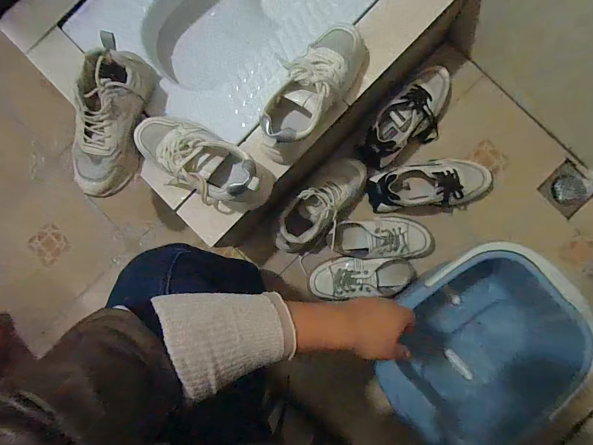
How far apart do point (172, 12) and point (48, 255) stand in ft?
2.201

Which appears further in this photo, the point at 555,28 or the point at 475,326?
the point at 475,326

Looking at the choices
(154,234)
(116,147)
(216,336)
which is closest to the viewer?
(216,336)

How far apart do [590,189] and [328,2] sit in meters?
0.712

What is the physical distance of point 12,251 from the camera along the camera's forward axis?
92.3cm

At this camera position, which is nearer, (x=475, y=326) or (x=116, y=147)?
(x=116, y=147)

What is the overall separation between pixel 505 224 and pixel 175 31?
0.888 meters

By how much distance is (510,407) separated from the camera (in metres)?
0.657

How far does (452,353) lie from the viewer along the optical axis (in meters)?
0.747

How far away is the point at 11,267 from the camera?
888 millimetres

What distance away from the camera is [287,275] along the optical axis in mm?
768

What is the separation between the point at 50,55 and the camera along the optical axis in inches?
24.89

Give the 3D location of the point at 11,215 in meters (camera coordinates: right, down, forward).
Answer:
(-0.803, -0.020, 0.910)

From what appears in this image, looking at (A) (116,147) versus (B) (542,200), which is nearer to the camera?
(A) (116,147)

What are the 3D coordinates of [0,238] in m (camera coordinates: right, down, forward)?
(-0.784, 0.042, 0.855)

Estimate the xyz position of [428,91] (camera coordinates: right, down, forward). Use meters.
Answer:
(0.292, -0.291, 0.717)

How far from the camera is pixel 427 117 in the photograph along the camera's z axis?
0.713m

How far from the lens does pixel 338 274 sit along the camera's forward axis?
0.732 m

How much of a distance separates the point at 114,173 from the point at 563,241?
99.3 centimetres

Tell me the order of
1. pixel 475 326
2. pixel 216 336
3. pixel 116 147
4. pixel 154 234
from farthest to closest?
pixel 154 234 → pixel 475 326 → pixel 116 147 → pixel 216 336

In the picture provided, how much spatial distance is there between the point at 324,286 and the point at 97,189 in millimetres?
490

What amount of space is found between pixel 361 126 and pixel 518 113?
1.215 ft

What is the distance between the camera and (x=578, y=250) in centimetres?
76.3
